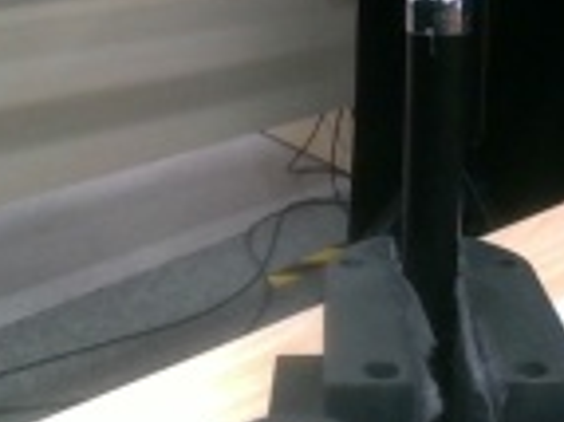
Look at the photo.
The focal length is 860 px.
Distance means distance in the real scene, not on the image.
Operator: Tell me the distance between pixel x=1, y=80 and pixel x=506, y=207. Roughly is fine.
Robot: 0.9 meters
